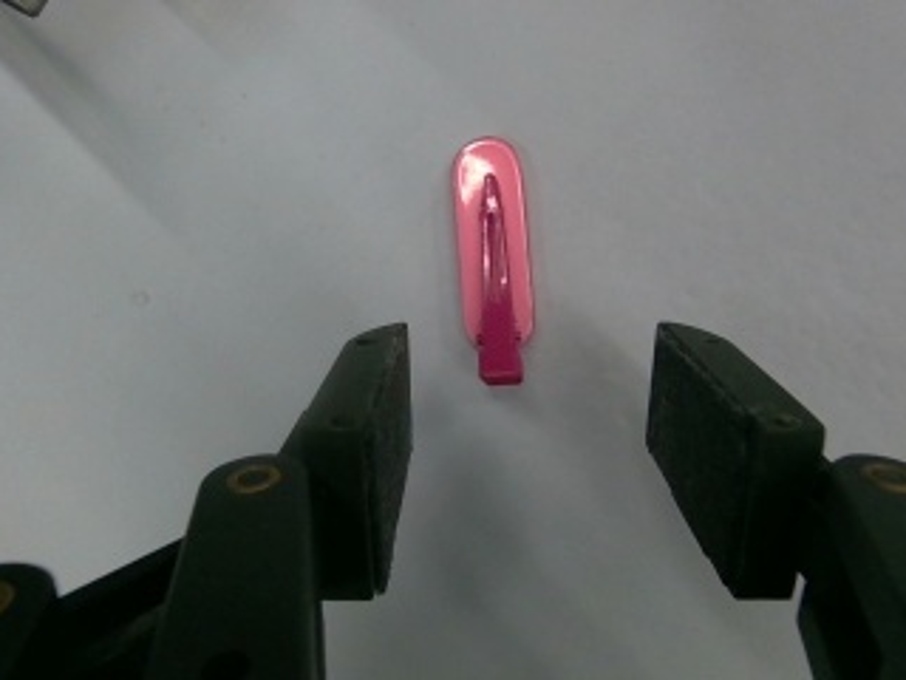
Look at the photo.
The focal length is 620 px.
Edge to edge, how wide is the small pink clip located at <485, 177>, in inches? 0.6 inches
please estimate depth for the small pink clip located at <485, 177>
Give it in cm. 13.0 centimeters
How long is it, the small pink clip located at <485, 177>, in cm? 5.1 centimeters
